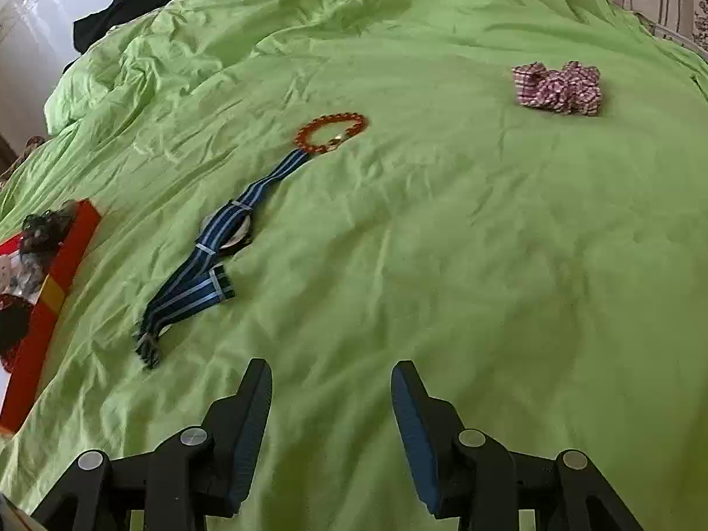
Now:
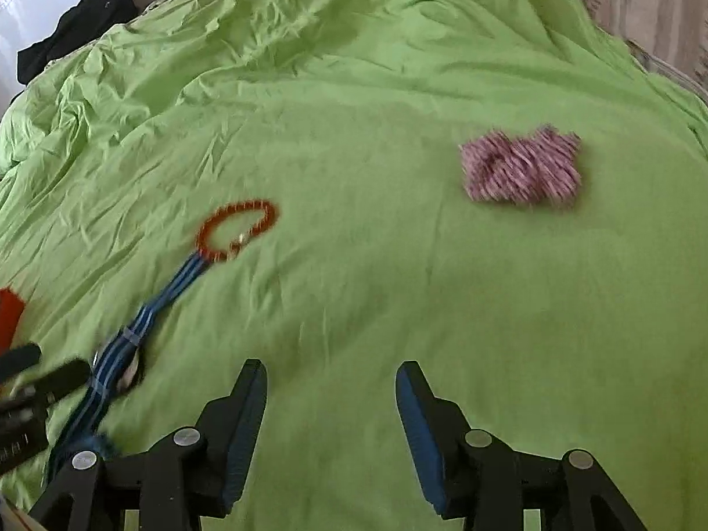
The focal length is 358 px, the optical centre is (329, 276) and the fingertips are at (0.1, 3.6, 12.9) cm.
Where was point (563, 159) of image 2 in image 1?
[589, 81]
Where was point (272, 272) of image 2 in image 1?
[373, 153]
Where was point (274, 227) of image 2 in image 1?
[367, 128]
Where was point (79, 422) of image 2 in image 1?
[180, 282]
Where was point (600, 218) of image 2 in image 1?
[621, 122]
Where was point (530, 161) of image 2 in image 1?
[565, 80]
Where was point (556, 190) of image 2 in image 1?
[585, 98]
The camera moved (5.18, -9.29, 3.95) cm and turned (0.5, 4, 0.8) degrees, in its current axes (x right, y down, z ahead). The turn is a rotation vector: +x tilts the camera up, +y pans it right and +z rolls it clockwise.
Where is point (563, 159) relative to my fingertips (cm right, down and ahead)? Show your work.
Match in image 1: (589, 81)
Lens distortion: too large to triangulate
Estimated depth ≈ 19.2 cm
Right of the camera ≈ 15.6 cm
Down from the camera ≈ -7.8 cm
Offset = (right, down, depth) − fingertips = (15.6, -7.8, 19.2) − (0.1, 3.6, 12.9) = (15.5, -11.4, 6.3) cm
Would the fingertips close on that exact spot? no
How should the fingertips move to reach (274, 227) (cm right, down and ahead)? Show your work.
Match in image 1: (367, 128)
Lens distortion: too large to triangulate
Estimated depth ≈ 25.9 cm
Right of the camera = (x − centre x) × depth / focal length = (274 − 329) × 25.9 / 358 = -4.0 cm
Down from the camera = (y − centre y) × depth / focal length = (227 − 276) × 25.9 / 358 = -3.5 cm
Offset = (right, down, depth) − fingertips = (-4.0, -3.5, 25.9) − (0.1, 3.6, 12.9) = (-4.1, -7.1, 13.0) cm
Would the fingertips close on that exact spot? no
